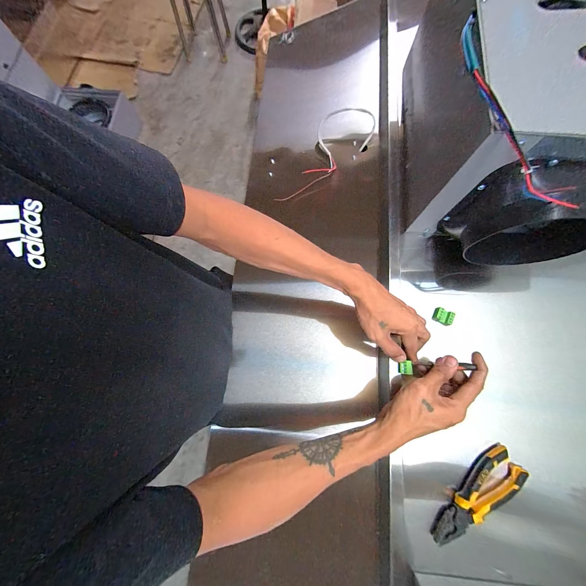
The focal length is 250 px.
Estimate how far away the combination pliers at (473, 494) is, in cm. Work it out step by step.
Edge pixels: (434, 542), (520, 465)
Physical size across the view ≈ 16.5 cm
Apparent size = √((520 − 434)² + (542 − 465)²) = 115 px
Distance = focal length × physical size ÷ apparent size = 250 × 16.5 ÷ 115 = 35.9 cm
